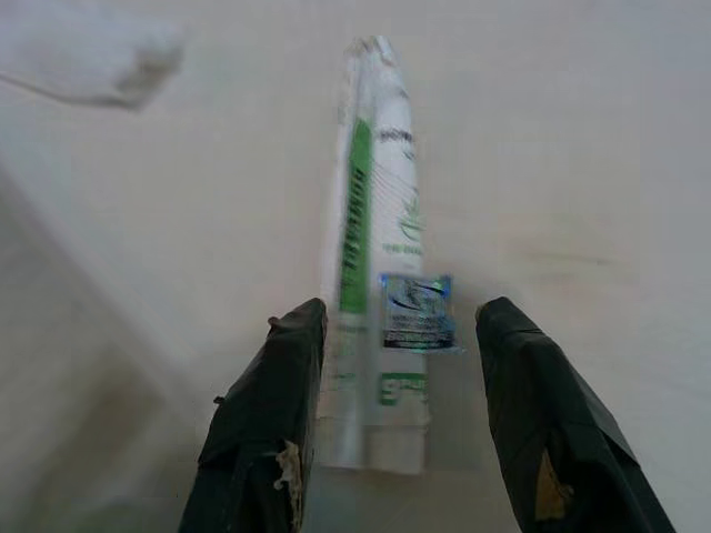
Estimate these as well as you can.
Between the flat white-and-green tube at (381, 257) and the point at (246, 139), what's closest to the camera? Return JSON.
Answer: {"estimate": "flat white-and-green tube at (381, 257)"}
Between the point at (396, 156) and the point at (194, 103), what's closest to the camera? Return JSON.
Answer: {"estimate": "point at (396, 156)"}
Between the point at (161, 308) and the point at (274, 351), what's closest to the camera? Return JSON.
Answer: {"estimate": "point at (274, 351)"}
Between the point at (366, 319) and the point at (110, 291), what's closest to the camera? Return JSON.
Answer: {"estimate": "point at (366, 319)"}
